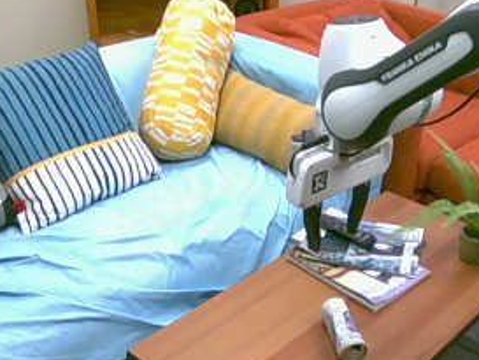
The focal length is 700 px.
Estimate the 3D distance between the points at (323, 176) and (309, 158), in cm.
4.3
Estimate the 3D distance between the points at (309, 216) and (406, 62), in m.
0.335
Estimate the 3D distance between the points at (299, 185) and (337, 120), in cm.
15.9
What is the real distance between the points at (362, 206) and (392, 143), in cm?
11.1
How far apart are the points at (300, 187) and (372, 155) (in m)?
0.150
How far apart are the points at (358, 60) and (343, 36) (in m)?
0.038
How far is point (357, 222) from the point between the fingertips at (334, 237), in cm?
4.5
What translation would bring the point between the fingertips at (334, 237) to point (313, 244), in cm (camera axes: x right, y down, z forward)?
-3.6, 1.2, -3.1
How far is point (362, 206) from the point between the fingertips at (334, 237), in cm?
6.7
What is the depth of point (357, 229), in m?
1.131
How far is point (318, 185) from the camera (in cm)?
100.2
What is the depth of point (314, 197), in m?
1.009
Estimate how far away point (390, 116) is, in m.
0.807
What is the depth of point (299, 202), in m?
0.993
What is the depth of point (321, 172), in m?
0.999
